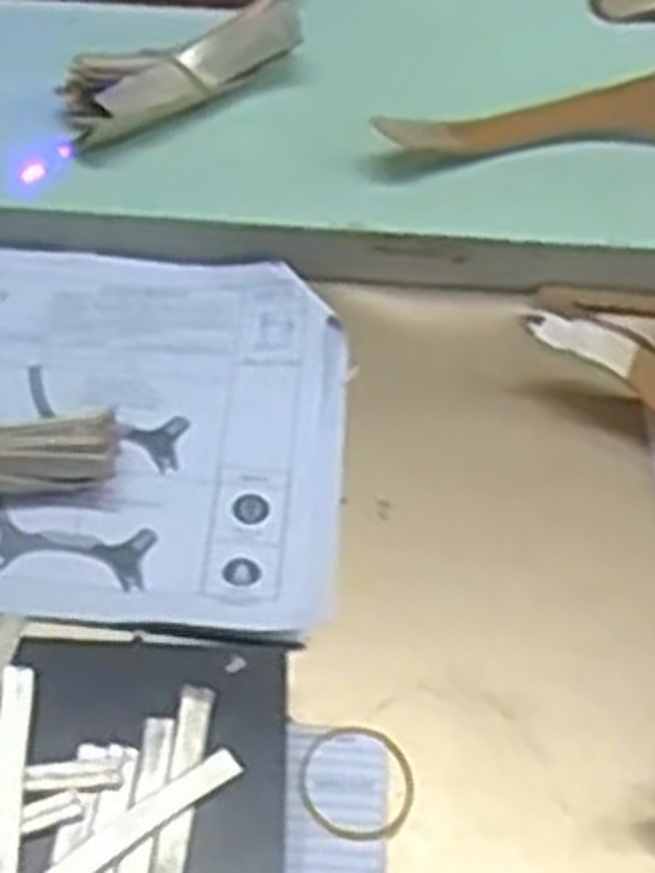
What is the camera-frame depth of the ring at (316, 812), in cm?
49.5
